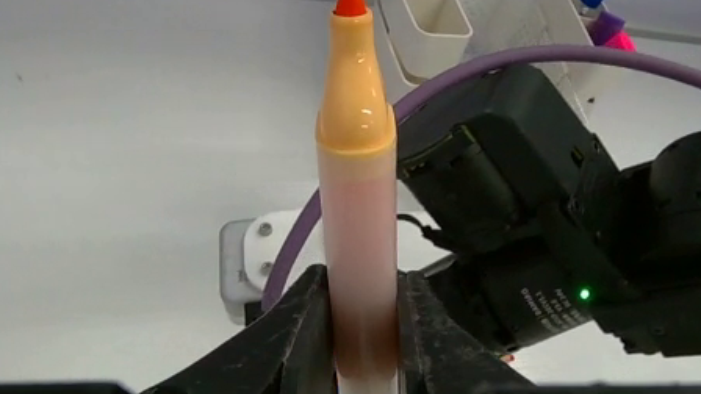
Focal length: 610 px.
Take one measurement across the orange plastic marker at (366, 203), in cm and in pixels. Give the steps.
Real size ≈ 1.4 cm
Edges: (320, 204), (394, 203)
Size in pixels = √((394 - 320)² + (204 - 203)²) = 74 px
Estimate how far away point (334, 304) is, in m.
0.12
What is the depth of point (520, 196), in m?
0.23
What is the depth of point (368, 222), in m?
0.11
